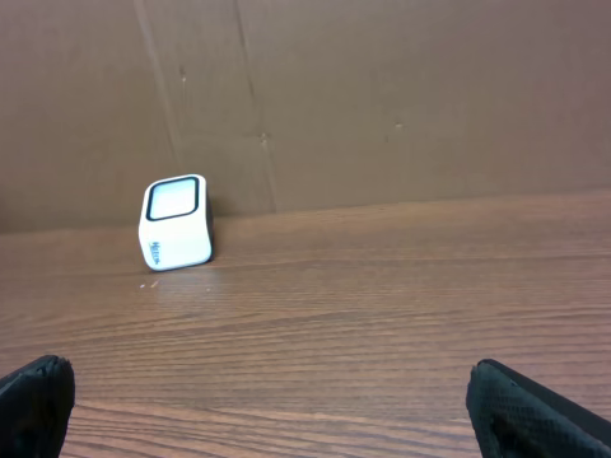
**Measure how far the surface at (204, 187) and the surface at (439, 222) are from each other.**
That's roughly 12.4 inches.

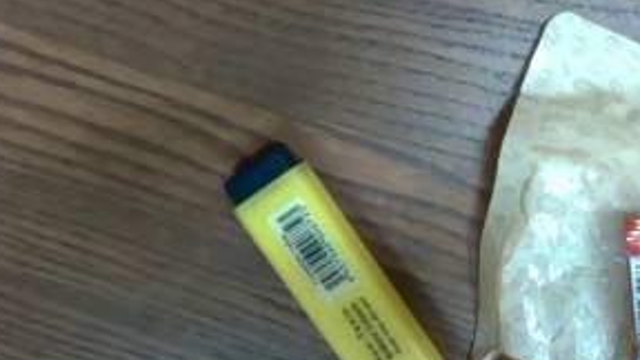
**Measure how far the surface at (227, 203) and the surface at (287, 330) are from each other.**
That's roughly 1.7 inches.

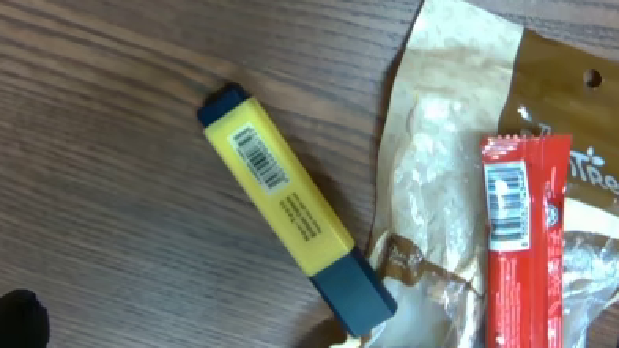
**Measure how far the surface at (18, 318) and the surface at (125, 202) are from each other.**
That's roughly 5.7 inches.

